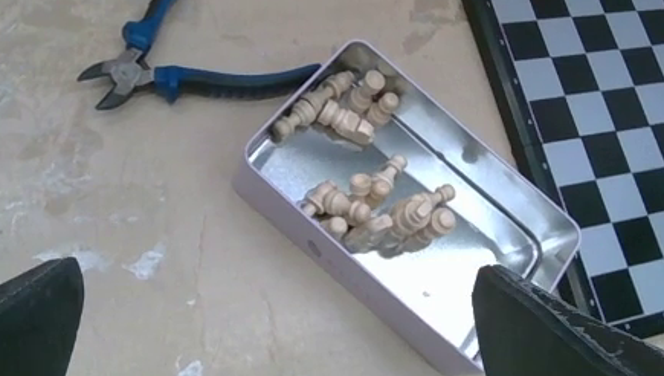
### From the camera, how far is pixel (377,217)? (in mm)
Pixel (377,217) sits about 396 mm away.

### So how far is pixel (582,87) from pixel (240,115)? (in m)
That's roughly 0.255 m.

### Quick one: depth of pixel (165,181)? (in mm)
I'd say 403 mm.

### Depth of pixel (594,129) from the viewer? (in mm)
It's roughly 483 mm from the lens.

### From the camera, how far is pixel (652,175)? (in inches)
About 19.1 in from the camera.

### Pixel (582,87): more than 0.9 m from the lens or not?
No

